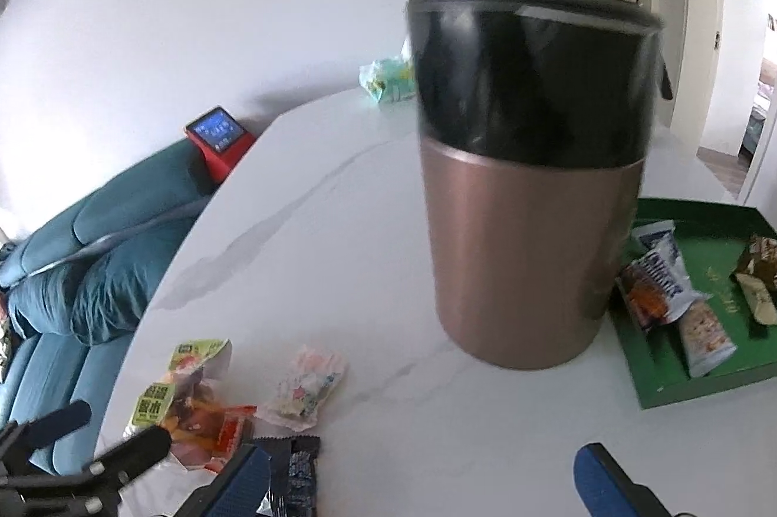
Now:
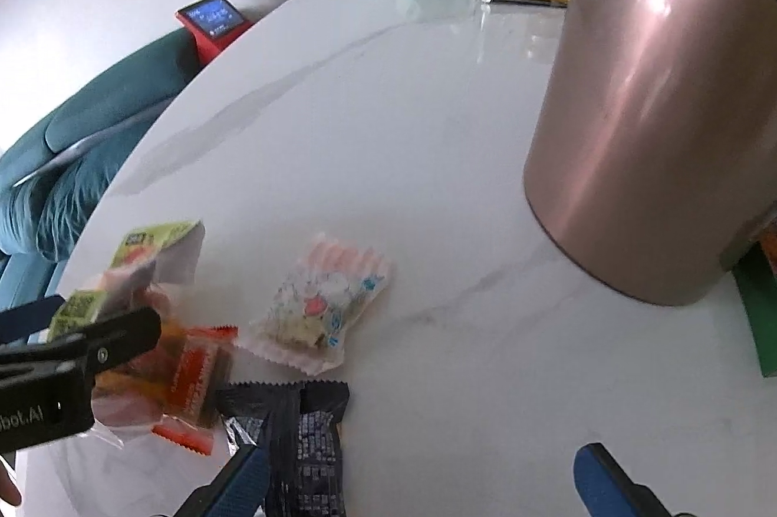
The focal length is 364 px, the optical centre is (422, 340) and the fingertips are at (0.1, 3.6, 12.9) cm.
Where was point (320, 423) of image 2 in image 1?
[302, 457]
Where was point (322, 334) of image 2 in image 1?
[303, 409]
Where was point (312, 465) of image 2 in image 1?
[296, 479]
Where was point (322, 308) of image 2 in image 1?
[302, 394]
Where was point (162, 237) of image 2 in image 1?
[204, 349]
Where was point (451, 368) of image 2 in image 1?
[378, 425]
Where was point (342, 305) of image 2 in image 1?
[314, 392]
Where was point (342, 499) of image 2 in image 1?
[315, 500]
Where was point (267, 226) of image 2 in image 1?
[272, 341]
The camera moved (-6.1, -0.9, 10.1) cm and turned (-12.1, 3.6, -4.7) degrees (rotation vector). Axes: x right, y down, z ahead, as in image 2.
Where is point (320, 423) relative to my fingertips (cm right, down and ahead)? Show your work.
In image 1: (302, 457)
Lens distortion: too large to triangulate
Depth ≈ 13.1 cm
Right of the camera ≈ -3.9 cm
Down from the camera ≈ 3.1 cm
From the fingertips = (right, down, depth) - fingertips = (-3.9, 3.1, 13.1) - (0.1, 3.6, 12.9) = (-4.0, -0.5, 0.2) cm
Is that point where the fingertips would close? maybe
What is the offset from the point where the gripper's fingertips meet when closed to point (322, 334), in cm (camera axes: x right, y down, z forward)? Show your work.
In image 1: (303, 409)
Lens distortion: too large to triangulate
Depth ≈ 14.4 cm
Right of the camera ≈ -4.1 cm
Down from the camera ≈ -0.3 cm
From the fingertips = (right, down, depth) - fingertips = (-4.1, -0.3, 14.4) - (0.1, 3.6, 12.9) = (-4.2, -3.9, 1.5) cm
Is that point where the fingertips would close? no
